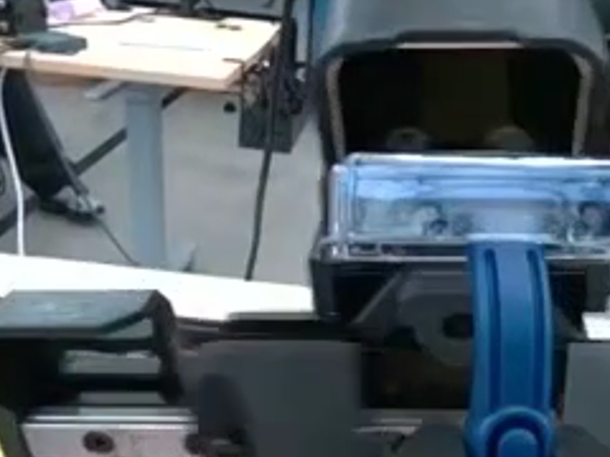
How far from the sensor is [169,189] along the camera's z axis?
3.240 metres

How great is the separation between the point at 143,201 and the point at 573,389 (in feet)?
7.508

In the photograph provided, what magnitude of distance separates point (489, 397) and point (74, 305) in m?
0.100

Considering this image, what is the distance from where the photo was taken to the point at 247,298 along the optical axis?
28.92 inches

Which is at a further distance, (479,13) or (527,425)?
(479,13)

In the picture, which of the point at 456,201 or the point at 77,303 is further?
the point at 77,303

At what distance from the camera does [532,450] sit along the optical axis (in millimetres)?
87

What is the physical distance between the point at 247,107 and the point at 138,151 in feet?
1.350

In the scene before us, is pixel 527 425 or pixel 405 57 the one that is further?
pixel 405 57

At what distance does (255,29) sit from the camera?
229.4 cm

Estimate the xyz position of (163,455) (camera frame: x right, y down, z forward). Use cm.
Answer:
(-2.8, 4.5, 16.6)

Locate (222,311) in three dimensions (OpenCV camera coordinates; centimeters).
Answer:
(-6.7, 7.0, 70.2)

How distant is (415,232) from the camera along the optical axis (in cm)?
10.9

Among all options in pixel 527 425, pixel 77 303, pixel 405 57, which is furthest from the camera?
pixel 77 303

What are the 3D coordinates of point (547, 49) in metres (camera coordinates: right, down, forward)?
(0.039, -0.029, 0.133)

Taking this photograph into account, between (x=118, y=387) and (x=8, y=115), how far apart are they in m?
2.549

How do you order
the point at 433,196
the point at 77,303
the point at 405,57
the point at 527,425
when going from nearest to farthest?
the point at 527,425, the point at 433,196, the point at 405,57, the point at 77,303

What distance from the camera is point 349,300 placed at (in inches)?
5.93

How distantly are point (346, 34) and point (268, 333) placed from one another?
0.061 m

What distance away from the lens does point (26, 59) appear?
6.062ft

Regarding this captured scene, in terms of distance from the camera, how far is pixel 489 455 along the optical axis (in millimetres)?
88

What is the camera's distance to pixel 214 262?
268.6 centimetres
